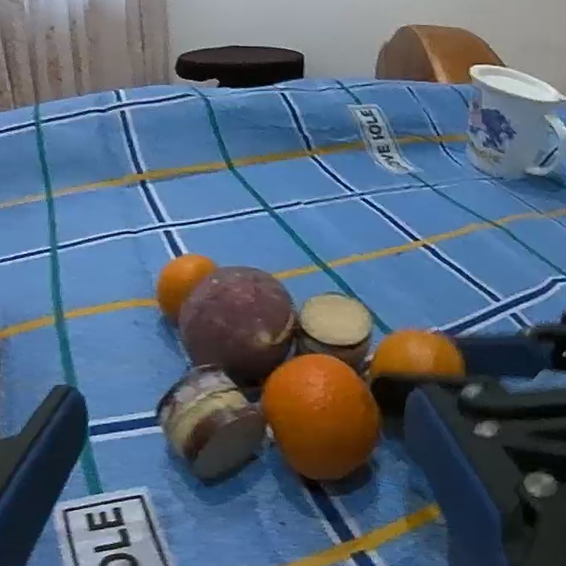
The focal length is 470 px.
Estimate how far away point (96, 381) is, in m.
0.201
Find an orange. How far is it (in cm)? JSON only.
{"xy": [319, 406], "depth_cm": 14.8}
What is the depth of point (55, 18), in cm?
143.5
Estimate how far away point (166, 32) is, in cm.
228.8
